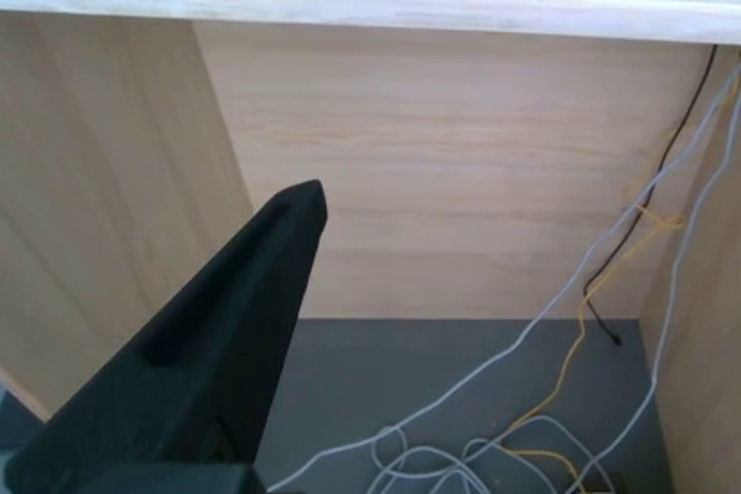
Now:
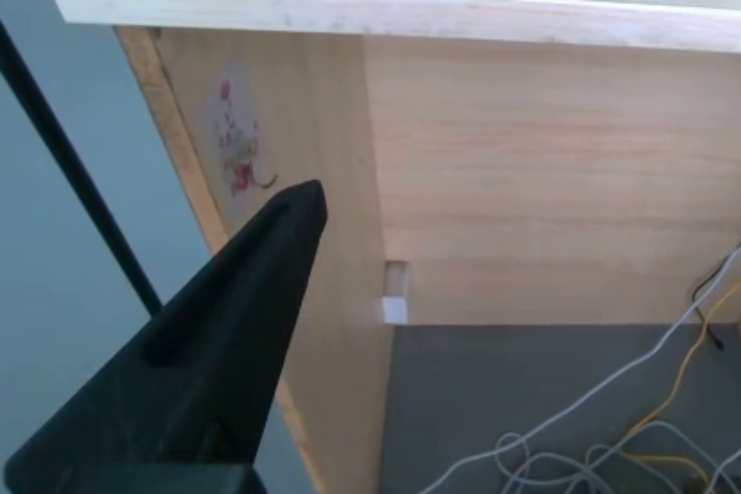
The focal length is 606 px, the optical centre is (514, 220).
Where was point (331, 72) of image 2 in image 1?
[105, 56]
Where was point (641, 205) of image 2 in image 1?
[512, 197]
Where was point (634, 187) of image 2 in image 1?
[500, 179]
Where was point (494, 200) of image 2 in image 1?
[361, 191]
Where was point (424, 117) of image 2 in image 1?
[272, 107]
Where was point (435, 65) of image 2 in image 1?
[271, 55]
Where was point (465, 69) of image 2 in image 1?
[302, 58]
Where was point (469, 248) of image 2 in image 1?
[347, 240]
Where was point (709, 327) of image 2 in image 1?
[602, 322]
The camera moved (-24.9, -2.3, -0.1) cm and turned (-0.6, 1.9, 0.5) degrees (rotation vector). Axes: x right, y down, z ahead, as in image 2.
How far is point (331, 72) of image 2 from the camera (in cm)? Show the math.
Match in image 1: (105, 56)
Lens distortion: small
With the camera's turn undone = (105, 56) rotated by (0.6, -1.9, -0.5) degrees = (72, 49)
Shift in x = 72 − 331 = -259 px
Pixels from centre = 72 − 514 = -442 px
Depth = (focal length × move right − pixels from centre × move ahead) ÷ shift = (606 × (-24.9) − (-442) × (-0.1)) ÷ (-259) = (-15089.4 − 44.2) ÷ (-259) = -15133.6 ÷ (-259) = 58.4 cm
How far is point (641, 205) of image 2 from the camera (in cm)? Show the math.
Match in image 1: (512, 197)
Lens distortion: small
With the camera's turn undone = (512, 197) rotated by (0.6, -1.9, -0.5) degrees = (492, 191)
Shift in x = 492 − 641 = -149 px
Pixels from centre = 492 − 514 = -22 px
Depth = (focal length × move right − pixels from centre × move ahead) ÷ shift = (606 × (-24.9) − (-22) × (-0.1)) ÷ (-149) = (-15089.4 − 2.2) ÷ (-149) = -15091.6 ÷ (-149) = 101.3 cm
